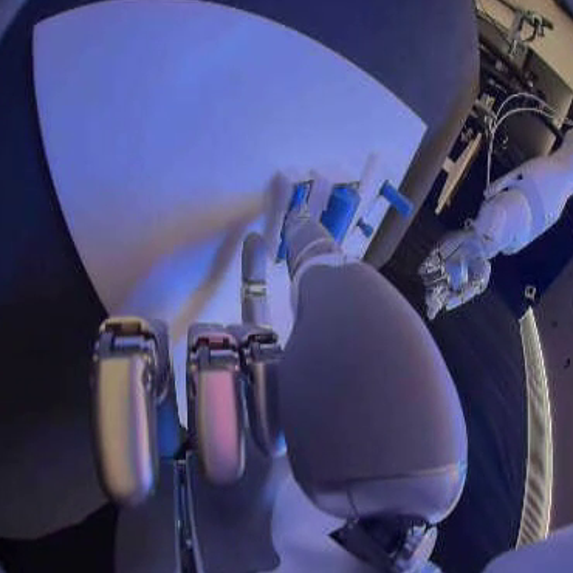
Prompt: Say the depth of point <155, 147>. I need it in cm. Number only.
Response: 6.7

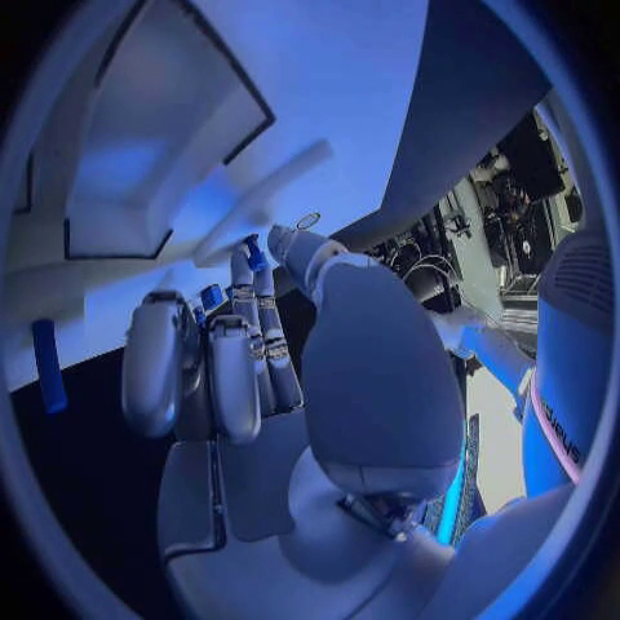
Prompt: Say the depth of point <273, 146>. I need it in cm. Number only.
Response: 6.3

